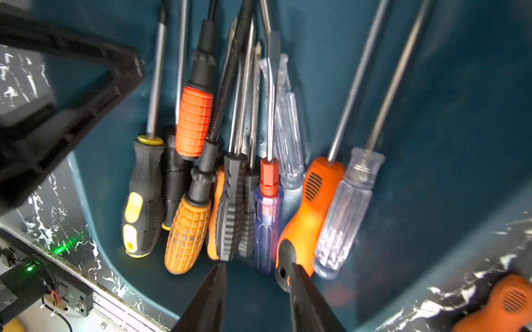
distance, fingertips to the screwdrivers at (x=230, y=187) (inches)	2.1
finger alignment to the orange-handled screwdriver at (x=310, y=207) (inches; count left and down as positive)	(-1.2, -0.7)
depth of the orange-handled screwdriver at (x=310, y=207) (inches)	4.5
